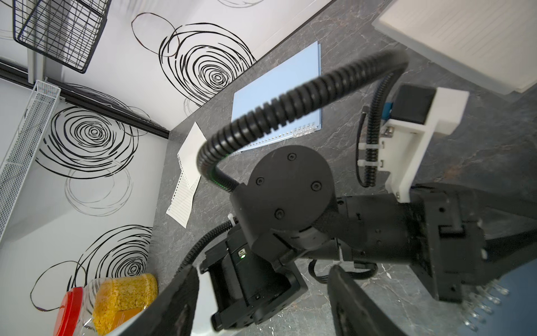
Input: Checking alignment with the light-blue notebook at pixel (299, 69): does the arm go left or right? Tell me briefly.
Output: The light-blue notebook at pixel (299, 69)? right.
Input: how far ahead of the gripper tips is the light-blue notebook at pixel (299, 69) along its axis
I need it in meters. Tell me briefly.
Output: The light-blue notebook at pixel (299, 69): 0.387m.
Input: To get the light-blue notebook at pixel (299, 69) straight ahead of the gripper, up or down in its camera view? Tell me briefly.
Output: Go up.
